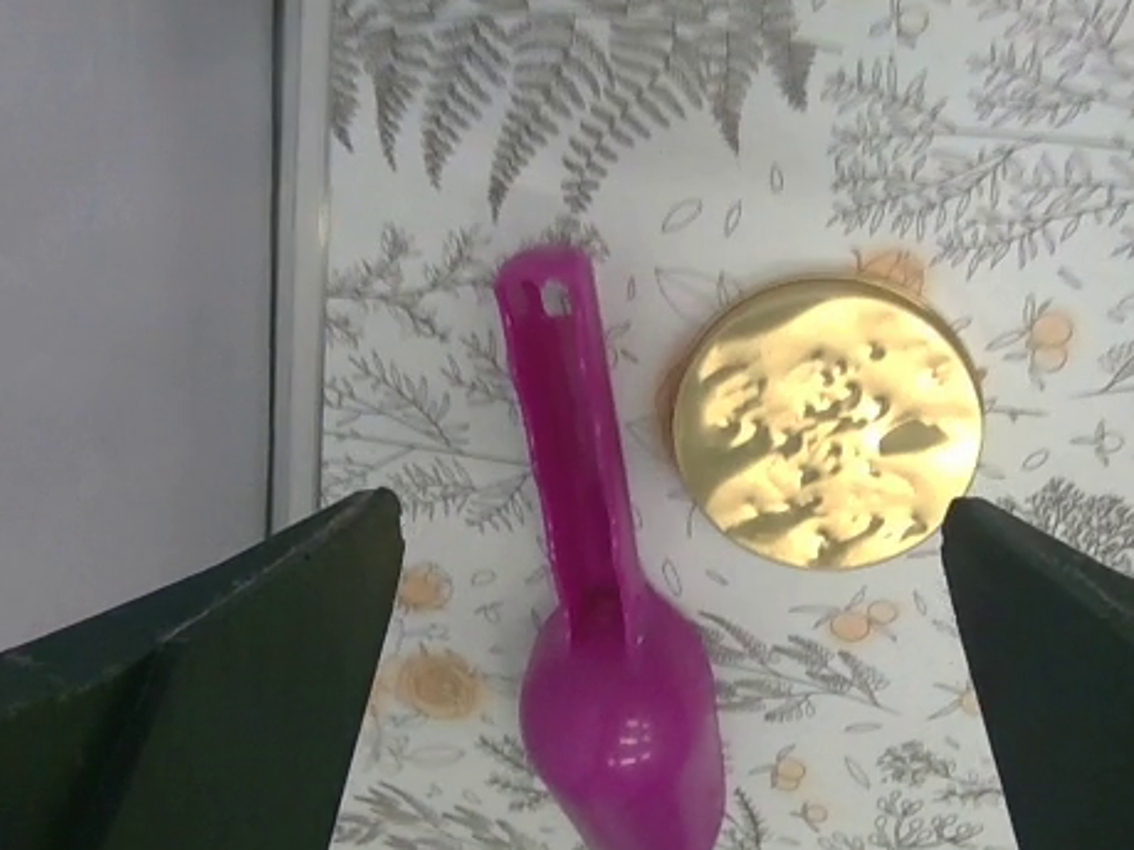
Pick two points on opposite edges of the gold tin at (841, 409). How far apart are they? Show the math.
Physical size: about 8.3 cm
Opposite edges: (722, 529), (936, 314)
Size in pixels = sqrt((936 - 722)^2 + (529 - 314)^2) = 303 px
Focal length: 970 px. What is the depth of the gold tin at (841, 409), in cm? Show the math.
Distance = focal length * physical size / size in pixels = 970 * 8.3 / 303 = 26.6 cm
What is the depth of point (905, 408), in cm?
25.2
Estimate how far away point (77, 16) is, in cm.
20.5
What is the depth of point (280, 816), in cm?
10.5
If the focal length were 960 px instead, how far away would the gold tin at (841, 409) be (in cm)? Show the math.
Distance = focal length * physical size / size in pixels = 960 * 8.3 / 303 = 26.3 cm
